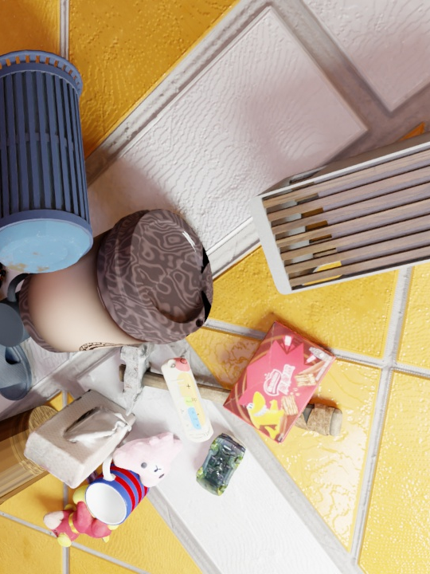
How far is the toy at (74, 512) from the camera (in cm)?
120.2
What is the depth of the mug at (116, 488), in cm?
112.7
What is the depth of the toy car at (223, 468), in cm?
104.8
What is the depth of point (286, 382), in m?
0.930
